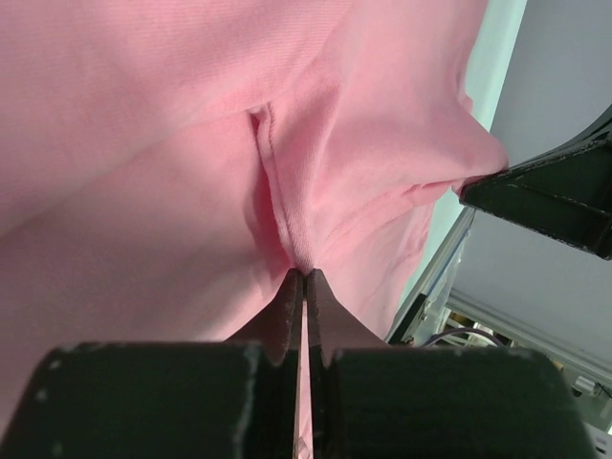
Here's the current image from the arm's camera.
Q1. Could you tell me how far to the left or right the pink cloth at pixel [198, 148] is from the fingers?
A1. Should be 2.8 centimeters to the left.

